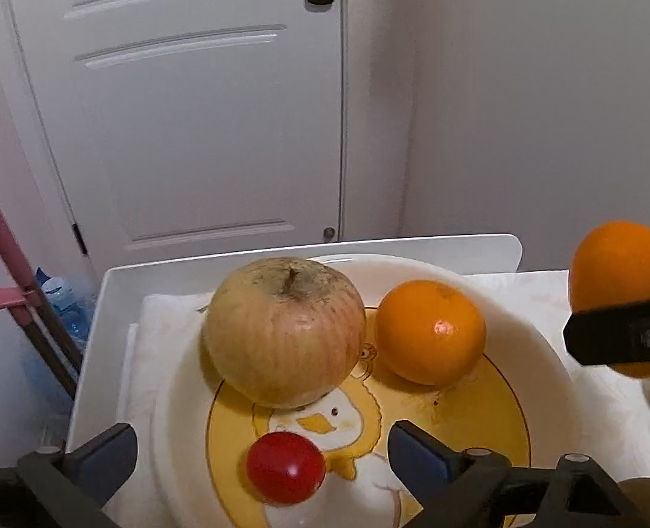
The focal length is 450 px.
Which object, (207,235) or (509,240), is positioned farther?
(207,235)

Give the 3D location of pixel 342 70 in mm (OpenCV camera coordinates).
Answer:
(54, -479, 1045)

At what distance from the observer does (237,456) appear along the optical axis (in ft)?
0.627

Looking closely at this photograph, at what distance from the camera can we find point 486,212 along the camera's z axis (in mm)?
872

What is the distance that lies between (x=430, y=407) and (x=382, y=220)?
3.870 feet

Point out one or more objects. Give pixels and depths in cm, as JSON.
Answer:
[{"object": "big yellowish apple", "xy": [283, 330], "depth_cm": 17.6}]

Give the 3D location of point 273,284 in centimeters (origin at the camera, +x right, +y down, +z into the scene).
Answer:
(-2.2, 0.9, 19.3)

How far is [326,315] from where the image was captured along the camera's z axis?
183mm

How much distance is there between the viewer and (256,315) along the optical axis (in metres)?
0.179

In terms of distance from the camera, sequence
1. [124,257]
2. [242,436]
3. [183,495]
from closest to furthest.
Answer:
[183,495] → [242,436] → [124,257]

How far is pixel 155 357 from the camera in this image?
0.749 ft

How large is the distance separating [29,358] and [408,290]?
0.811 m

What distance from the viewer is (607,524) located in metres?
0.060

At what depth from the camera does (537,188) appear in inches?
27.09

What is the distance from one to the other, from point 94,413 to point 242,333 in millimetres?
82

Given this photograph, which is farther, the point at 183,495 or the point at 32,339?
the point at 32,339

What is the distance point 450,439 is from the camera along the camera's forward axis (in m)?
0.206

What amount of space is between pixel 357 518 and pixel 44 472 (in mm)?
140
